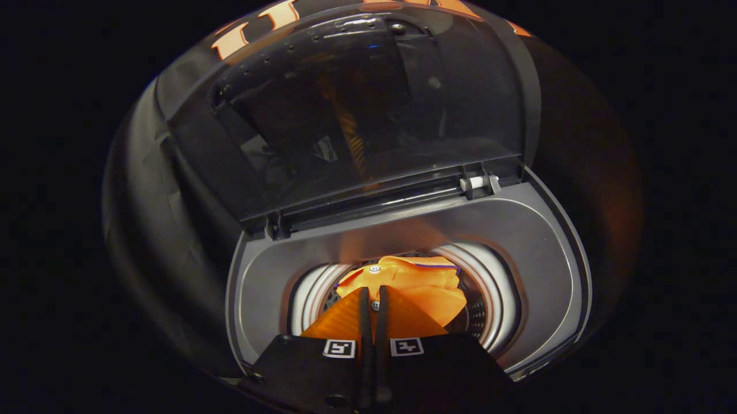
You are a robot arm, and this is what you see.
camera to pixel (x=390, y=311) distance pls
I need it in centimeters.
10.5 cm
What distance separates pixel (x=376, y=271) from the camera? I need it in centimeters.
16.0 cm
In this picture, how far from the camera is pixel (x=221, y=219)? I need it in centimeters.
49.2 cm
